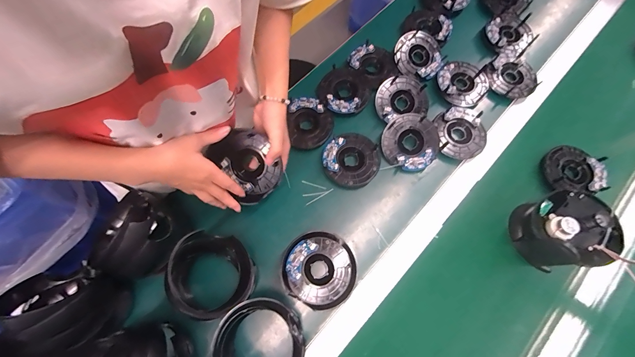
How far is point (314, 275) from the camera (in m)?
0.429
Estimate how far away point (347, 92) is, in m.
0.550
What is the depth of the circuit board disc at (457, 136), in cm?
53.2
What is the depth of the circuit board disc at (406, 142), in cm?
52.2
